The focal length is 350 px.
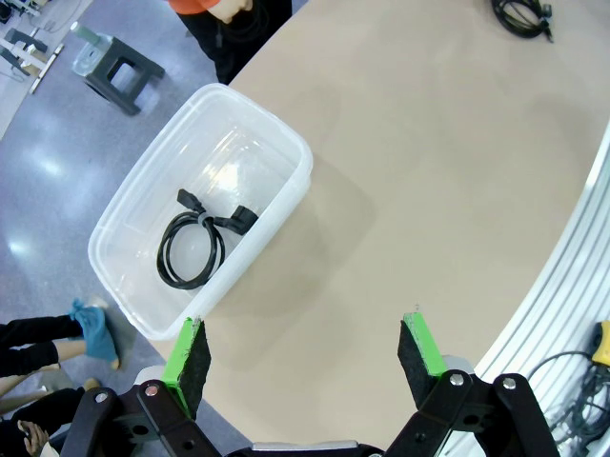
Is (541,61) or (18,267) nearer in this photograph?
(541,61)

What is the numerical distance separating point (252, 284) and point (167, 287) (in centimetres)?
14.7

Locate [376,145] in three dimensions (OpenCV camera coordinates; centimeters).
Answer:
(10.8, -13.5, 50.2)

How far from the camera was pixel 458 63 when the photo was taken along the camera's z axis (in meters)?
0.49

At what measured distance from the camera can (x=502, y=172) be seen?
454 millimetres

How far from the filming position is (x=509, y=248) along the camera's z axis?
438mm

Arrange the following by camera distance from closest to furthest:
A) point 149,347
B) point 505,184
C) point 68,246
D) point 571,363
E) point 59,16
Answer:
1. point 505,184
2. point 571,363
3. point 149,347
4. point 68,246
5. point 59,16

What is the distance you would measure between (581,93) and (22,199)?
115.50 inches

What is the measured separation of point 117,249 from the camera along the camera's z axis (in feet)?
1.63

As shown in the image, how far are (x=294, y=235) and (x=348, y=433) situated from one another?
31.0cm

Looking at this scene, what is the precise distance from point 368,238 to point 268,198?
16.2 centimetres

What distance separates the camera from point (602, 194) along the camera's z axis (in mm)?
528

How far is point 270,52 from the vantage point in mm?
569

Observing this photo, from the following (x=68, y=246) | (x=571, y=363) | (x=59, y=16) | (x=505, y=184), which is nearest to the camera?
(x=505, y=184)

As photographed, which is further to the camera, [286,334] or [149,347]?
[149,347]

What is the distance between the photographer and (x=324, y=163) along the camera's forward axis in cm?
51.6

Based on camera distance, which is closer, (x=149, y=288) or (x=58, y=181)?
(x=149, y=288)

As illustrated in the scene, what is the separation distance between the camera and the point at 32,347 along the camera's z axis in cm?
110.8

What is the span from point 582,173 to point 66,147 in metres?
2.51

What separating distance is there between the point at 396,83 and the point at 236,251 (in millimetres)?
364

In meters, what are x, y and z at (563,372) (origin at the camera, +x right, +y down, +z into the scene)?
(0.513, 0.273, 0.506)

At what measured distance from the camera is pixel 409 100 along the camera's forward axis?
0.50 meters

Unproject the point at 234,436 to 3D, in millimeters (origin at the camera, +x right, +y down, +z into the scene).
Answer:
(-313, 915, 1362)
